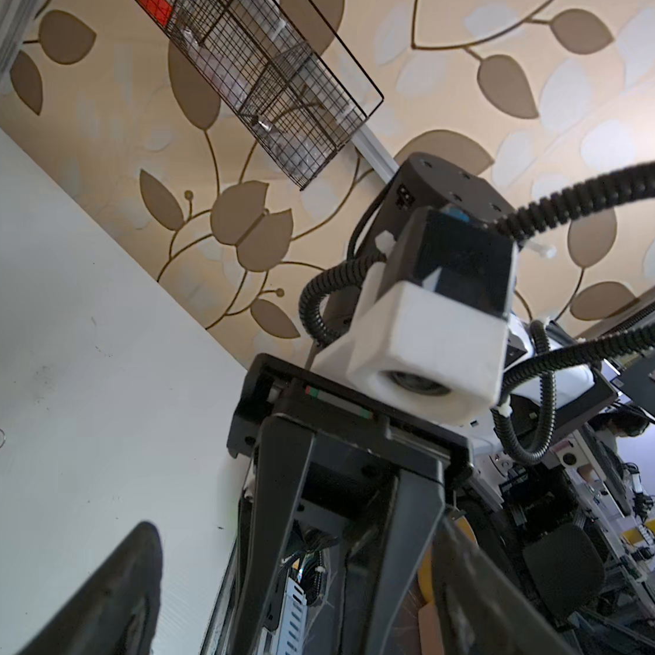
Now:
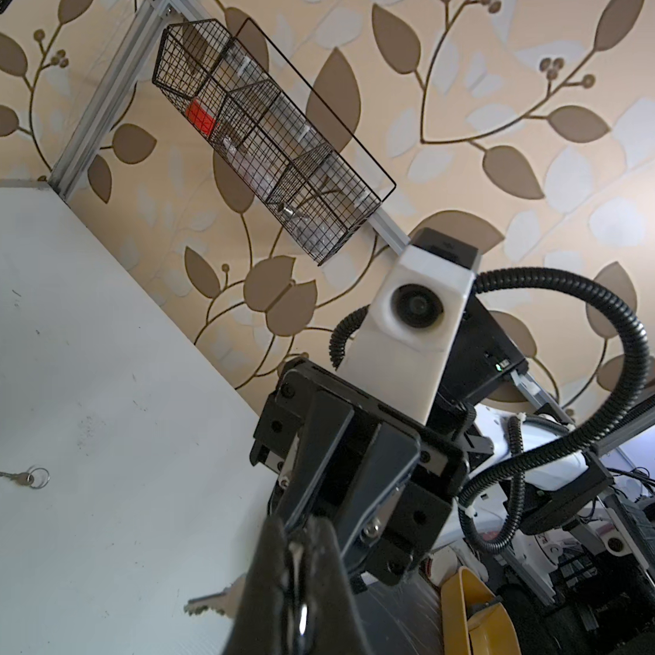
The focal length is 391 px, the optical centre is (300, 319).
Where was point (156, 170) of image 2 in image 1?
[98, 73]
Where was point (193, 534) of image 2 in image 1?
[175, 482]
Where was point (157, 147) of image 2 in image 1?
[97, 43]
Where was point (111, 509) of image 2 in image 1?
[82, 465]
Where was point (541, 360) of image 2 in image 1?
[519, 291]
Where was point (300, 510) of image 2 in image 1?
moved
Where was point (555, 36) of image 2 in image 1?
out of view
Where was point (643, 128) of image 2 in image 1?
[646, 40]
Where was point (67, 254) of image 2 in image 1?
out of view
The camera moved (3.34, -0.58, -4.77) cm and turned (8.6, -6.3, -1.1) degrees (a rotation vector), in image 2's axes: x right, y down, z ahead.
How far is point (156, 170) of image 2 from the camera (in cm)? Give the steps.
Match in image 1: (98, 73)
Lens distortion: small, but non-square pixels can throw off triangulation
Depth by eye: about 77.3 cm
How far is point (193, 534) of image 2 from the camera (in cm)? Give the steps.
Match in image 1: (175, 482)
Lens distortion: small, but non-square pixels can throw off triangulation
Depth by eye: about 51.4 cm
